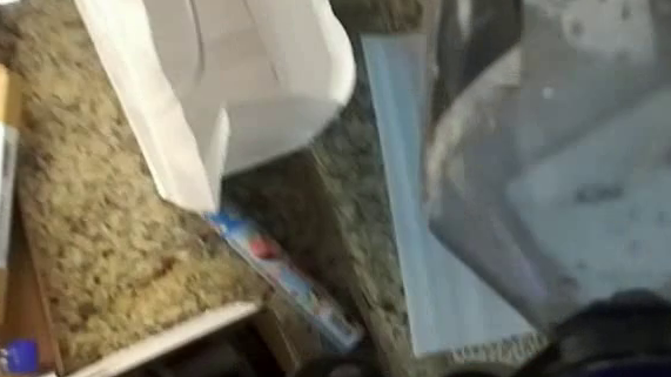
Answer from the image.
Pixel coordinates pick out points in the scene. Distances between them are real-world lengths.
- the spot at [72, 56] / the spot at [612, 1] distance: 85.4 centimeters
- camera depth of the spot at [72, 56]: 91.9 centimeters
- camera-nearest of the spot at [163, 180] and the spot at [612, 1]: the spot at [612, 1]
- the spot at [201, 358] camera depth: 79.1 centimeters
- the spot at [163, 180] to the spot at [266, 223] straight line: 15.1 centimeters
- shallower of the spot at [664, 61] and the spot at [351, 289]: the spot at [664, 61]
